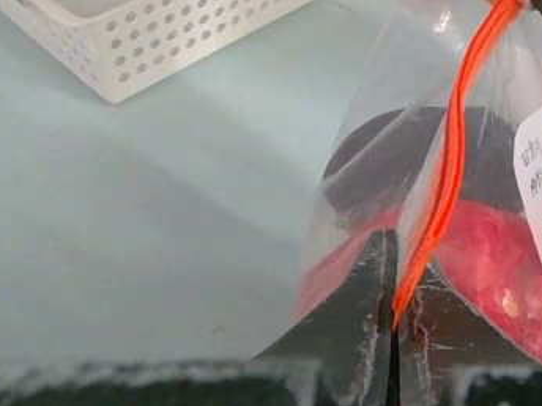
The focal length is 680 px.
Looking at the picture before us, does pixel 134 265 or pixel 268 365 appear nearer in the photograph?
pixel 268 365

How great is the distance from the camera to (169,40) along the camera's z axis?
52.8 cm

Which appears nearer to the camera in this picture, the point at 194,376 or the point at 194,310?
the point at 194,376

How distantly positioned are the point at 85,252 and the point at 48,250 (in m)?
0.023

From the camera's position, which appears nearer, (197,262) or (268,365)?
(268,365)

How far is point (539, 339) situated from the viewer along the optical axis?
0.192 meters

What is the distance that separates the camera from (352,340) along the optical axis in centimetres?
8.7

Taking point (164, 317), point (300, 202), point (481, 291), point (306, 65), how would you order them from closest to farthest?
1. point (481, 291)
2. point (164, 317)
3. point (300, 202)
4. point (306, 65)

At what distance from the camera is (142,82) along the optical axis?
53.7 centimetres

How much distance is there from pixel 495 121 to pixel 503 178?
0.057 feet

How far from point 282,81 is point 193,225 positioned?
0.154 m

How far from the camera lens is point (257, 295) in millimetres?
421

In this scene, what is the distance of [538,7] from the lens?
0.194 m

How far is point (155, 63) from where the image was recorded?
1.747 ft

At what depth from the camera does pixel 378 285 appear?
0.109m

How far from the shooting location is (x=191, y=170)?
1.605ft

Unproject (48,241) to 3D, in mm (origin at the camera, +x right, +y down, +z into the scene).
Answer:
(-135, 23, 458)

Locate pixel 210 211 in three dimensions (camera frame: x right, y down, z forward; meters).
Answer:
(-0.038, 0.005, 0.465)

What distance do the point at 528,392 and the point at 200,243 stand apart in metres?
0.420

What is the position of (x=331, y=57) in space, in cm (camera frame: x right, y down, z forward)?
(5.1, -12.2, 56.4)

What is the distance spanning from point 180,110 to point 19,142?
0.363 ft

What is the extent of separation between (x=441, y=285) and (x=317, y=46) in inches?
19.28

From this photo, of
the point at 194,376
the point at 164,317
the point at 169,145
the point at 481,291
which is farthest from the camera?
the point at 169,145
